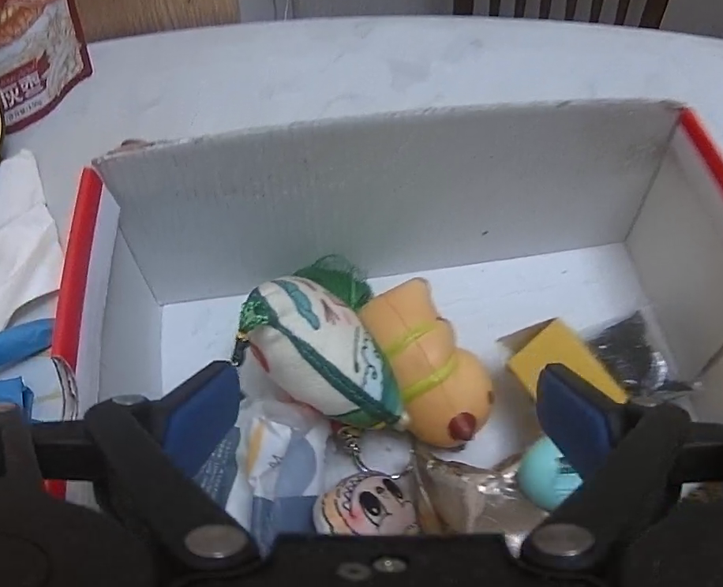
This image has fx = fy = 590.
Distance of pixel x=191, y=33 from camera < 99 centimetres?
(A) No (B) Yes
B
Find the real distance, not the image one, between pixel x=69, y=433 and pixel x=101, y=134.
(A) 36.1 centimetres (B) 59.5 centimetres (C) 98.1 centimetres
A
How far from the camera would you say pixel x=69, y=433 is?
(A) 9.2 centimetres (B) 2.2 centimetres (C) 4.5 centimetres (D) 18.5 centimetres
A
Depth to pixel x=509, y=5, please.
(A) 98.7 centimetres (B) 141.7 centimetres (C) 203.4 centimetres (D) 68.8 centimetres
A
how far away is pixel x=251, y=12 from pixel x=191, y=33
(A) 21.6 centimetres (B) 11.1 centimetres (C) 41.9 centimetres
B
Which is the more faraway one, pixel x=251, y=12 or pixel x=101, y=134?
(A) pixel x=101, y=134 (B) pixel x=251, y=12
B
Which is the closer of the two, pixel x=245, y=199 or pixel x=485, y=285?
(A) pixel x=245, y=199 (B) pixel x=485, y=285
A
